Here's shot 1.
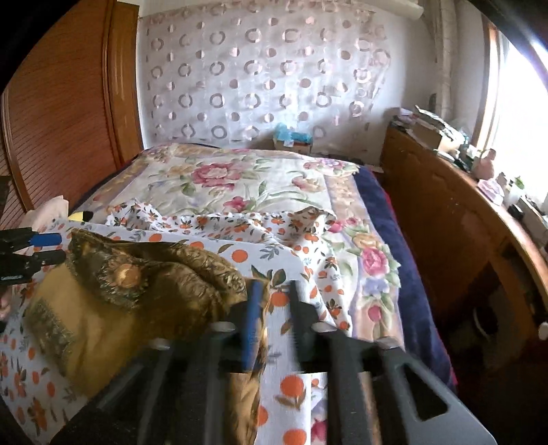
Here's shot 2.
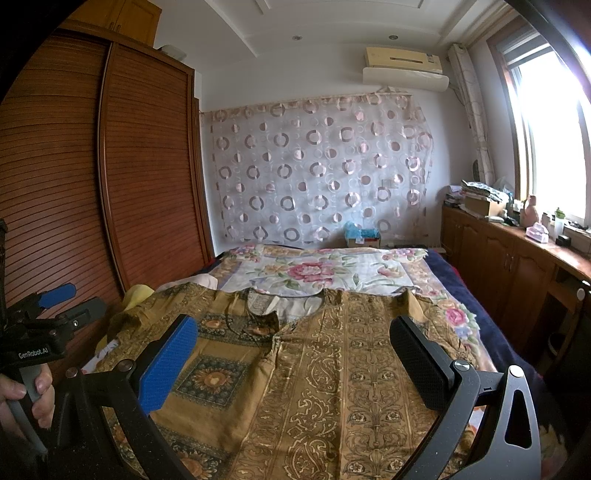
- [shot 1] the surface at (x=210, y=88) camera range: 149 centimeters.
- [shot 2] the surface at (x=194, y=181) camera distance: 131 centimeters.
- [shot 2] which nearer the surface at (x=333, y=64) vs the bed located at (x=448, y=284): The bed located at (x=448, y=284).
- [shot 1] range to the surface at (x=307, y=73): 138 centimeters.
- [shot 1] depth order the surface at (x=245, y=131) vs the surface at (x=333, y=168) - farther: The surface at (x=245, y=131).
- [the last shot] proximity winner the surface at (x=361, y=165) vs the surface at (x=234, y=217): The surface at (x=361, y=165).
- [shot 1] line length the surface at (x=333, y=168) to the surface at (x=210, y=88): 130 centimeters.
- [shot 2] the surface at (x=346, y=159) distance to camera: 195 centimeters.
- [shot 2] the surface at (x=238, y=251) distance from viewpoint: 153 centimeters.
